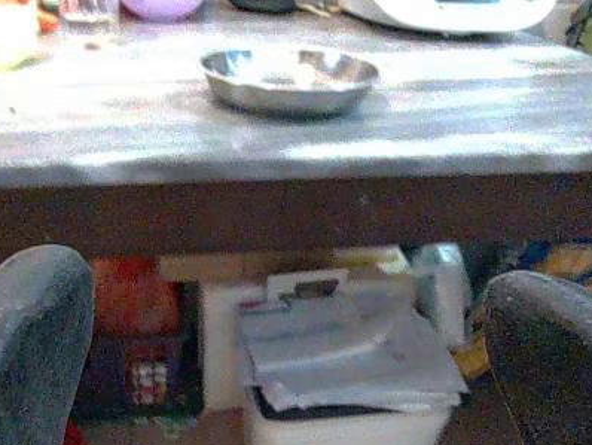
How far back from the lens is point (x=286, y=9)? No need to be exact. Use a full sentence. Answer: The distance between the lens and point (x=286, y=9) is 93 cm.
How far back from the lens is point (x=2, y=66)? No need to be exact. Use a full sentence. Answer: The distance between the lens and point (x=2, y=66) is 56 cm.
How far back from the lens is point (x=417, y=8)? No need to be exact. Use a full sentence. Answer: The distance between the lens and point (x=417, y=8) is 80 cm.
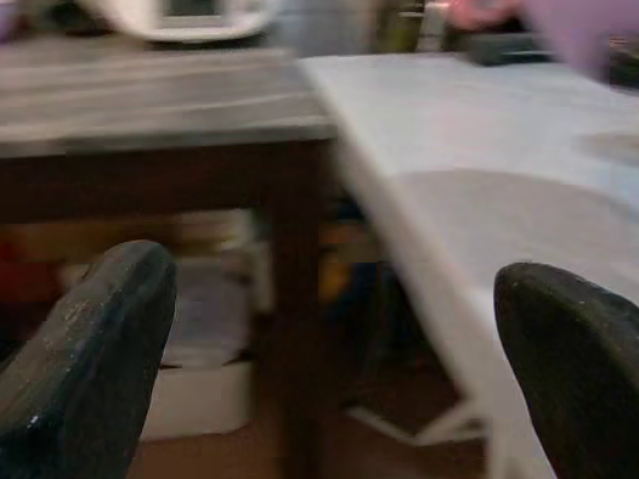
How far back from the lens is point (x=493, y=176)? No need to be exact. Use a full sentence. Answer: The distance between the lens and point (x=493, y=176) is 33 cm.
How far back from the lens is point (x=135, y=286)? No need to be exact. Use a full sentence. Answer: The distance between the lens and point (x=135, y=286) is 8 cm.
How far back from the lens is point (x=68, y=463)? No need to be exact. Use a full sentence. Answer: The distance between the lens and point (x=68, y=463) is 6 cm.
